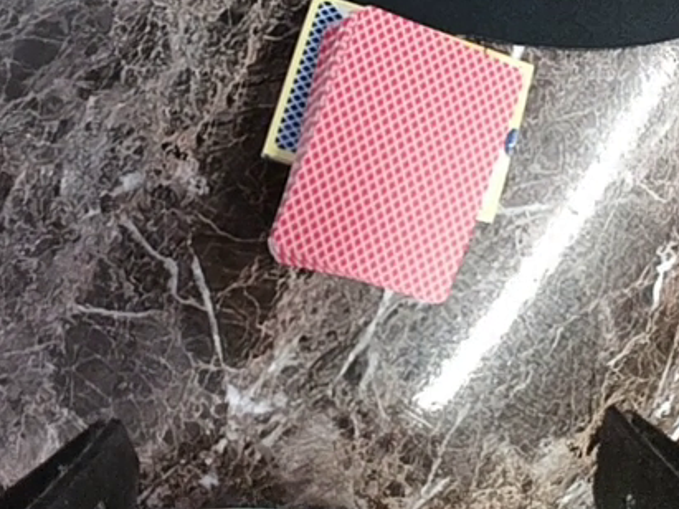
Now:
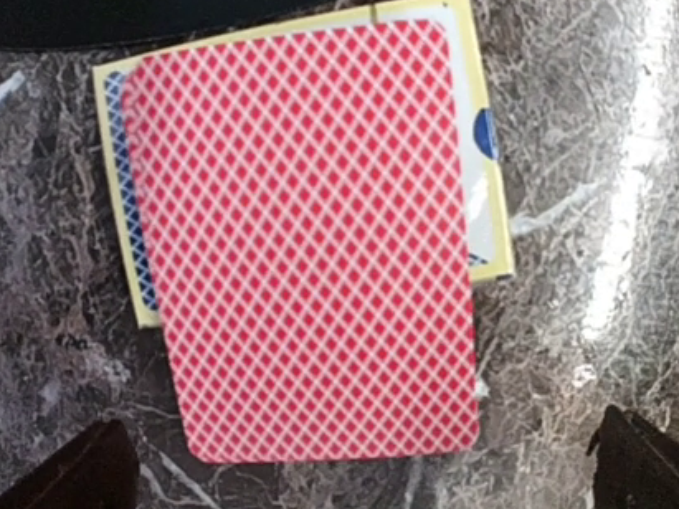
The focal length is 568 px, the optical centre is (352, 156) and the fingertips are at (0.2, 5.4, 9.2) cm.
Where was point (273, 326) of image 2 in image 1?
[365, 196]
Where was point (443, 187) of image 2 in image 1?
[485, 163]
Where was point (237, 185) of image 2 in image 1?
[382, 103]
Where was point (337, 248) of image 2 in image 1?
[420, 169]
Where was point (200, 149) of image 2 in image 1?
[372, 74]
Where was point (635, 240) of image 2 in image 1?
[553, 251]
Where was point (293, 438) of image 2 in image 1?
[347, 262]
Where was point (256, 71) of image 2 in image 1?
[421, 52]
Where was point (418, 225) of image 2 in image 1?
[465, 177]
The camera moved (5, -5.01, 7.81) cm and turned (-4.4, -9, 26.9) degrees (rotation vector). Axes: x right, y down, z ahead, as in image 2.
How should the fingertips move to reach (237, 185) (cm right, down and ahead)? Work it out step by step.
Same point in image 1: (382, 103)
Lens distortion: small
Without the rotation = (382, 103) rotated by (4.4, 9, -26.9) degrees = (432, 30)
Parallax in x = 432 - 237 = 195 px
Pixels from centre = 432 - 352 = 80 px
Depth = (focal length * move right - pixels from centre * move ahead) / parallax = (568 * 5 - 80 * 7.81) / 195 = (2840 - 624.8) / 195 = 2215.2 / 195 = 11.4 cm
Right of the camera = (x - centre x) * depth / focal length = (237 - 352) * 11.4 / 568 = -2.3 cm
Down from the camera = (y - centre y) * depth / focal length = (185 - 156) * 11.4 / 568 = 0.6 cm
Offset = (right, down, depth) - fingertips = (-2.3, 0.6, 11.4) - (0.2, 5.4, 9.2) = (-2.5, -4.8, 2.2) cm
If I closed now, would that point be between the fingertips? no
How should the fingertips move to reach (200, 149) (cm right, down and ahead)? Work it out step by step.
Same point in image 1: (372, 74)
Lens distortion: small
Without the rotation = (372, 74) rotated by (4.4, 9, -26.9) degrees = (409, 8)
Parallax in x = 409 - 200 = 209 px
Pixels from centre = 409 - 352 = 57 px
Depth = (focal length * move right - pixels from centre * move ahead) / parallax = (568 * 5 - 57 * 7.81) / 209 = (2840 - 445.17) / 209 = 2394.83 / 209 = 11.5 cm
Right of the camera = (x - centre x) * depth / focal length = (200 - 352) * 11.5 / 568 = -3.1 cm
Down from the camera = (y - centre y) * depth / focal length = (149 - 156) * 11.5 / 568 = -0.1 cm
Offset = (right, down, depth) - fingertips = (-3.1, -0.1, 11.5) - (0.2, 5.4, 9.2) = (-3.3, -5.5, 2.3) cm
If I closed now, would that point be between the fingertips? no
